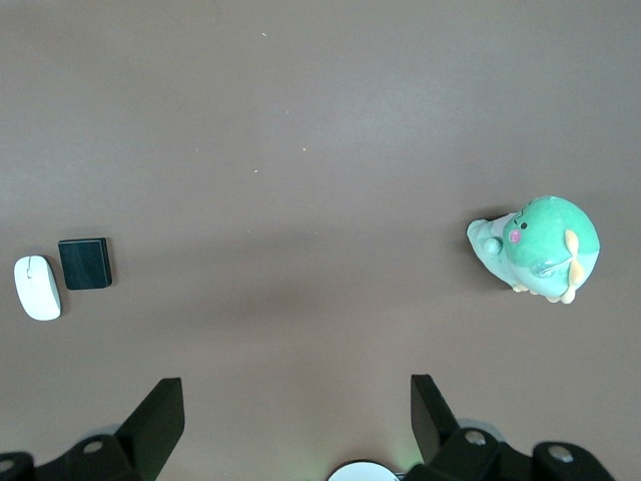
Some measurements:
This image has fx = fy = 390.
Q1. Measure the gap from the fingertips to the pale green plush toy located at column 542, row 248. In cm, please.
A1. 39.8 centimetres.

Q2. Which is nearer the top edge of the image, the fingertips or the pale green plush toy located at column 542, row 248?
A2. The pale green plush toy located at column 542, row 248.

